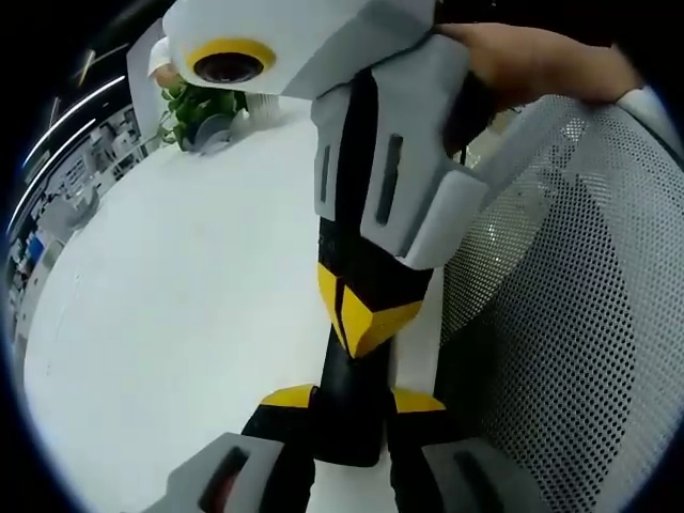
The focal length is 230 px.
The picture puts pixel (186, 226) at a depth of 21.5 cm.
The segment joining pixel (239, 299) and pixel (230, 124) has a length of 50.2 cm.
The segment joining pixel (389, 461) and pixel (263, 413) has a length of 7.2 cm.
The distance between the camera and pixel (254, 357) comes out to 13.0 cm.
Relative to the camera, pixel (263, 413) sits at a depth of 7.2 cm.
